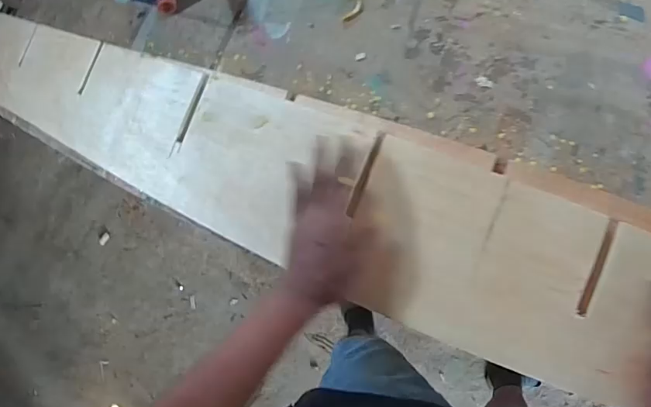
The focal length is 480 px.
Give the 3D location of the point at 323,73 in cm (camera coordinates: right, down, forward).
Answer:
(-0.6, -18.1, 65.2)

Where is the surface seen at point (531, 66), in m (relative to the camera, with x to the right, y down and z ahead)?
(0.258, -0.175, 0.547)

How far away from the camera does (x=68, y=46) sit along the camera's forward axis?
81.6cm

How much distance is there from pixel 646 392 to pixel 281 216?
0.476 m

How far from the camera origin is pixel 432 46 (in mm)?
593

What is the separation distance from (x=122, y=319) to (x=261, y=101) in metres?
1.509

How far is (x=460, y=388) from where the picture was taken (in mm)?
1284

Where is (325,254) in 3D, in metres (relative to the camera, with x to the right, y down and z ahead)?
(0.000, 0.054, 0.512)

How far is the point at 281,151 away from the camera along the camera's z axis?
0.607 metres

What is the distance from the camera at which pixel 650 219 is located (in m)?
0.451

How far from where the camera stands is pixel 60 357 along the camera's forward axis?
5.978ft

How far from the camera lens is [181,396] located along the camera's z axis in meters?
0.388

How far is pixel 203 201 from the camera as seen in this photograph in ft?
2.129

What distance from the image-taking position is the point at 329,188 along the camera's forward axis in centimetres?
53.7
